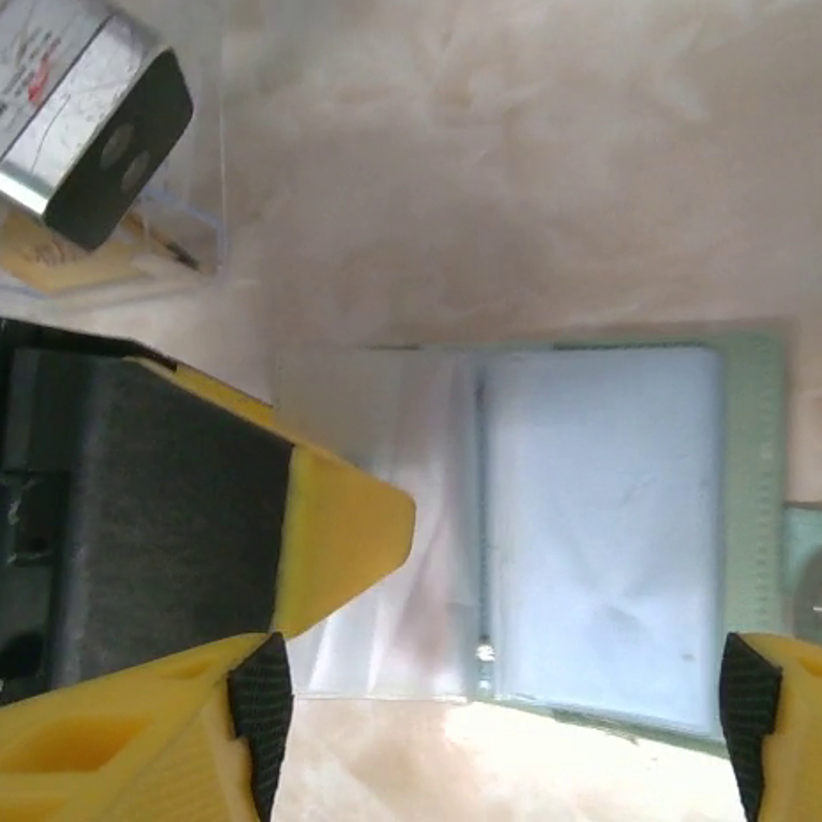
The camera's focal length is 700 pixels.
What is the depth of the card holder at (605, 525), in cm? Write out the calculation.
Real size ≈ 10.1 cm
Opposite edges: (565, 346), (580, 720)
Apparent size = √((580 - 565)² + (720 - 346)²) = 374 px
Depth = focal length × real size / apparent size = 700 × 10.1 / 374 = 18.9 cm
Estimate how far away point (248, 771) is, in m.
0.082
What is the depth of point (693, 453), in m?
0.172
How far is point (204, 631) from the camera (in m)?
0.117
